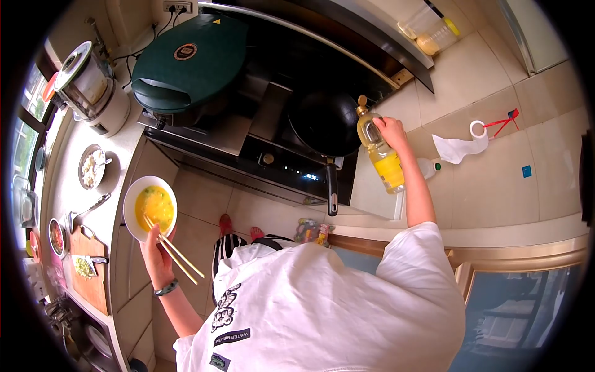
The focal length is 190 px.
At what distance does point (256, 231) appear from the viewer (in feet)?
4.504

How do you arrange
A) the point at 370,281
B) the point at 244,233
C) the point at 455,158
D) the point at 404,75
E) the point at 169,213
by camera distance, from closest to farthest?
1. the point at 370,281
2. the point at 169,213
3. the point at 455,158
4. the point at 404,75
5. the point at 244,233

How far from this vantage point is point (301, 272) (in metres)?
0.317

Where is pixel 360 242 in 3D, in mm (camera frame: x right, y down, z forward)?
(450, 502, 1413)

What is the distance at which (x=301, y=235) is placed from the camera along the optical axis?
4.475 ft

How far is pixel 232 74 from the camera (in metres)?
0.397

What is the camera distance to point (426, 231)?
1.140 feet

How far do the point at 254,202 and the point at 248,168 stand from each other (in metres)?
0.425

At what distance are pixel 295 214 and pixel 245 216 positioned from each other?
39.5cm

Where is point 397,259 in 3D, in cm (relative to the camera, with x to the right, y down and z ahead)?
(19.7, 16.8, 34.0)

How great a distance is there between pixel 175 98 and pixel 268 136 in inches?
16.43

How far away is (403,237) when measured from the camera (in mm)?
381

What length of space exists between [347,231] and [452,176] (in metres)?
0.726

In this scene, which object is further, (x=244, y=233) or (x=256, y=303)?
(x=244, y=233)

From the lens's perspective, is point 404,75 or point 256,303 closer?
point 256,303

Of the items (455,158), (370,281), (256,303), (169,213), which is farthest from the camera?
(455,158)

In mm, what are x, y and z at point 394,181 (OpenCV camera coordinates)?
(262, 8, 509)

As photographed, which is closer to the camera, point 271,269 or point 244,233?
point 271,269

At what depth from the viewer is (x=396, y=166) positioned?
49.8 cm

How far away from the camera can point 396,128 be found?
454 millimetres

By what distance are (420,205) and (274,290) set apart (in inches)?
14.59

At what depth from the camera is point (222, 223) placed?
1.263 meters

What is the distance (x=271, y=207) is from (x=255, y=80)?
965 millimetres
